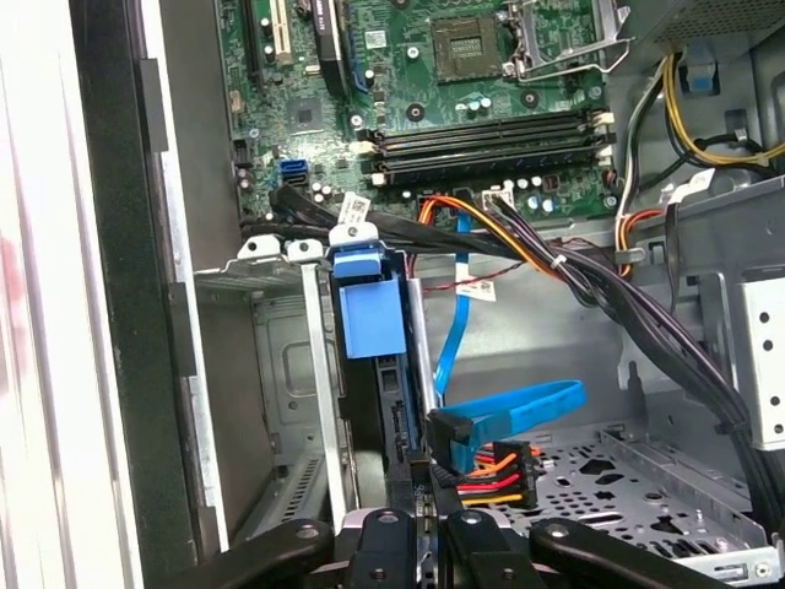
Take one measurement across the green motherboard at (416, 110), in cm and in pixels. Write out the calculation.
Real span ≈ 23.3 cm
Opposite edges: (229, 110), (595, 110)
Apparent span = 595 − 229 = 366 px
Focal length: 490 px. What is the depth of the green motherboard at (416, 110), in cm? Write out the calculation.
Depth = focal length × real span ÷ apparent span = 490 × 23.3 ÷ 366 = 31.2 cm
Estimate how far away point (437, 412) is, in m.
0.14
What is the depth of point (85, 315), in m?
0.33
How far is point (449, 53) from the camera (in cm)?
31.5
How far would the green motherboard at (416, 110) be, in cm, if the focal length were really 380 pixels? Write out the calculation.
Depth = focal length × real span ÷ apparent span = 380 × 23.3 ÷ 366 = 24.2 cm
